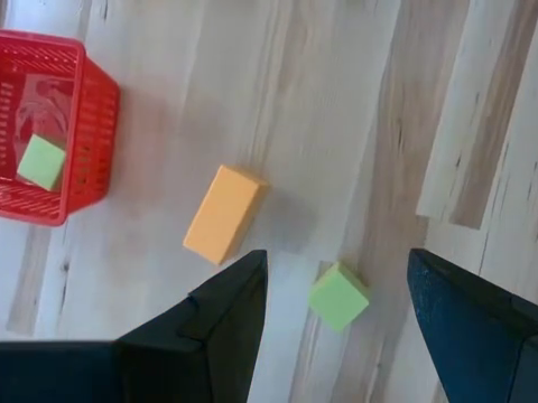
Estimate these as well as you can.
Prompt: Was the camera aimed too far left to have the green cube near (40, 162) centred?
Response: no

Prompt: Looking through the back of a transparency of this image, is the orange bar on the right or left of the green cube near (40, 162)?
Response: left

